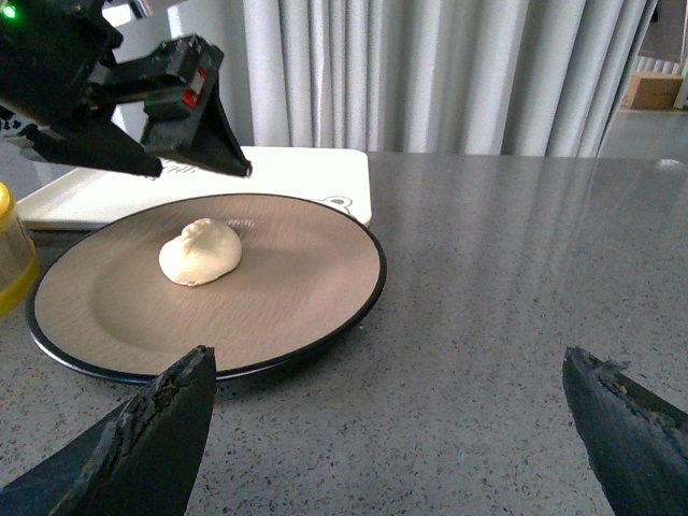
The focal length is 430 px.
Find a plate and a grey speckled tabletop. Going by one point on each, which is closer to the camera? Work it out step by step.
Plate: at (268, 290), depth: about 30.1 cm
Grey speckled tabletop: at (515, 280), depth: about 36.6 cm
Depths: 30.1 < 36.6
Closer to the camera: plate
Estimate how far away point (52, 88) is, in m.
0.211
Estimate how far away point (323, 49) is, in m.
0.607
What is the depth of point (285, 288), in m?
0.304
